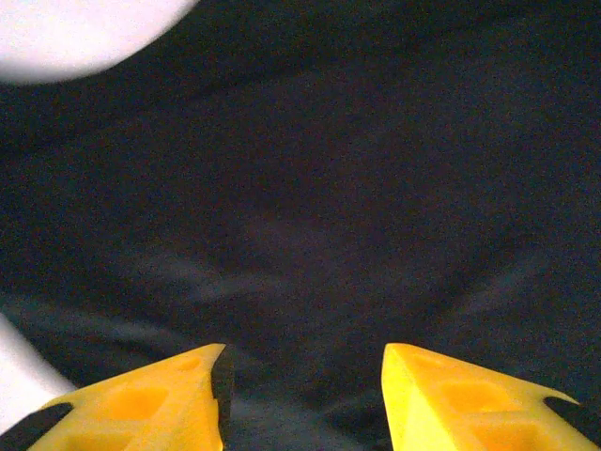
depth at pixel (172,293): 19 cm
front-most of pixel (65,102), pixel (187,394): pixel (187,394)
direct distance pixel (65,102)–pixel (191,94): 5 cm
pixel (35,345) depth value: 19 cm
pixel (321,289) distance from viewpoint: 20 cm
